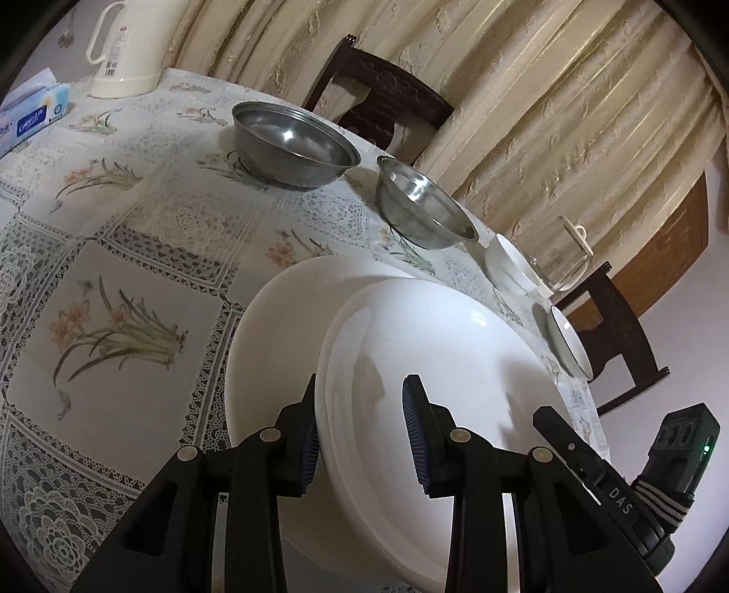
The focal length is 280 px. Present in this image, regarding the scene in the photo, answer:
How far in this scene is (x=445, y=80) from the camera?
58.4 cm

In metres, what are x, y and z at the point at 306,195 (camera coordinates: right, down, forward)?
(-0.059, -0.115, 0.263)

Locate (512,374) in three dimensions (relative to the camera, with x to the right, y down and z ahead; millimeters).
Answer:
(116, 51, 196)

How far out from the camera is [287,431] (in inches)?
3.14

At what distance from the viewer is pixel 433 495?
0.065 m

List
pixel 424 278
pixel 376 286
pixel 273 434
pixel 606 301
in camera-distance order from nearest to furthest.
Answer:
pixel 273 434 → pixel 376 286 → pixel 424 278 → pixel 606 301

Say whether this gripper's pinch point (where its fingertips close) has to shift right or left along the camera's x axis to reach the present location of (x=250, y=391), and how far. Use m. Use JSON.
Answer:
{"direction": "left", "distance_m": 0.045}

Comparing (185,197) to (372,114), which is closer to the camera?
(185,197)

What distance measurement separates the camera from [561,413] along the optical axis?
17.0 cm

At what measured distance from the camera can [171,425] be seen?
9.3 cm

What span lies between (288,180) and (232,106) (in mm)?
261

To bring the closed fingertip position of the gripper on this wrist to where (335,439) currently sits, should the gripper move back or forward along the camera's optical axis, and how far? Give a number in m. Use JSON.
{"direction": "back", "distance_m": 0.046}

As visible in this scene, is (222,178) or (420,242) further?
(420,242)

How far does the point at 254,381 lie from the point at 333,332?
0.040 m

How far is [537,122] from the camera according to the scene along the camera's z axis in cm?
57.8

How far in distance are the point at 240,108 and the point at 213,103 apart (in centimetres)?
17.4

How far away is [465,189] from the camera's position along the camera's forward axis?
78.5cm

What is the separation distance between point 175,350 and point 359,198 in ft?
0.904

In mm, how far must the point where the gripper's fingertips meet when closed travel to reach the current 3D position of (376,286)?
57

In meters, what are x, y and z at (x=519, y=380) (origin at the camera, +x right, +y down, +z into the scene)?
(0.122, 0.056, 0.194)

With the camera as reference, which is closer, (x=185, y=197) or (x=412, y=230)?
(x=185, y=197)

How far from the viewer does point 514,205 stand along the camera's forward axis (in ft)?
2.775

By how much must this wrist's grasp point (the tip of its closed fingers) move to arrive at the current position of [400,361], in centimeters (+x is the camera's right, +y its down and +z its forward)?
(2.0, -0.5, 2.5)

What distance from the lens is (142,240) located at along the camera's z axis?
13.0 centimetres

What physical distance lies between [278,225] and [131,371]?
158 mm

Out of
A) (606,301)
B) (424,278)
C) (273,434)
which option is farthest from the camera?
(606,301)

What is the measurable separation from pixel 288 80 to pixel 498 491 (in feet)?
2.965
